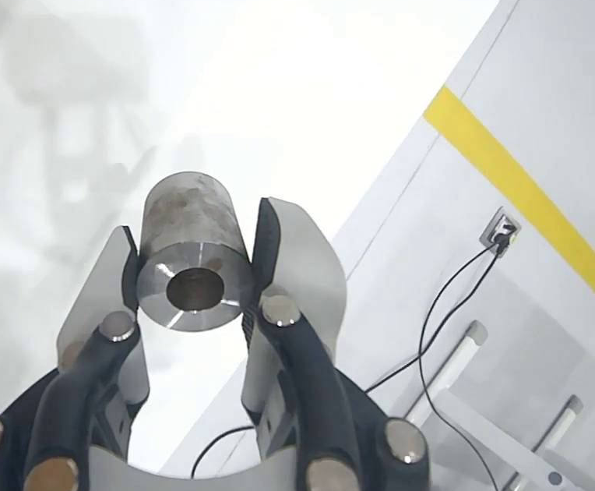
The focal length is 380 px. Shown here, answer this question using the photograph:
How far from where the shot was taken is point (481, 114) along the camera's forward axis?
3.630 feet

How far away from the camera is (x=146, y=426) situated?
9.64 inches

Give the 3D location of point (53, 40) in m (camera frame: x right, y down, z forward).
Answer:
(-0.124, -0.104, 0.163)

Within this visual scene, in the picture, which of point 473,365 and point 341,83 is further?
point 473,365

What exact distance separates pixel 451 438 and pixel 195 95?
4.804ft

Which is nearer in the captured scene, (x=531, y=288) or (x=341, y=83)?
(x=341, y=83)

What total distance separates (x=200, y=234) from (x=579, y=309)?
1.721 meters

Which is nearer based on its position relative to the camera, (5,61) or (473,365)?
(5,61)

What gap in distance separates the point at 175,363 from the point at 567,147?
1417mm

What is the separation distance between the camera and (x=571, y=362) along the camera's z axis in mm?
1563

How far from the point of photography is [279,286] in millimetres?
100

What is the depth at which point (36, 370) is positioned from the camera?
0.205m

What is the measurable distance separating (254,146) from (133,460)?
22.1cm

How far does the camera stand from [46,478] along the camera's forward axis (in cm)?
5.7

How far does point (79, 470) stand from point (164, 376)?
0.638 feet

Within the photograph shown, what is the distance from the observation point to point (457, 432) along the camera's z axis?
1.374 m

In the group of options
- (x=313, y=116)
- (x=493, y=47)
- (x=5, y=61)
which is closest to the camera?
(x=5, y=61)

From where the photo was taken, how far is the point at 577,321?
151.9cm

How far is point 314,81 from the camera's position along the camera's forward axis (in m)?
0.233

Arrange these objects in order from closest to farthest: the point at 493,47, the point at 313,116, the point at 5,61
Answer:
the point at 5,61
the point at 313,116
the point at 493,47

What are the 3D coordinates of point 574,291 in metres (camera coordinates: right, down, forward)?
(0.906, 0.161, 1.471)

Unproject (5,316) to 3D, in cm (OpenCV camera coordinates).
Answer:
(-16.7, 4.5, 18.9)

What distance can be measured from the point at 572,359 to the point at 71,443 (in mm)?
1831
